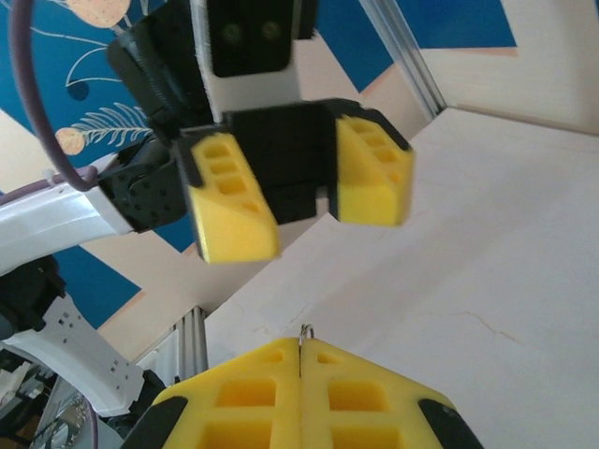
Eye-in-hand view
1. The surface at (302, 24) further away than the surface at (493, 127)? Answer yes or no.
no
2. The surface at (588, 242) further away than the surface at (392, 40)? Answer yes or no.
no
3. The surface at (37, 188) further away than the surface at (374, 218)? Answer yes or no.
yes
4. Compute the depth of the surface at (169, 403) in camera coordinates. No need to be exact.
approximately 6 cm
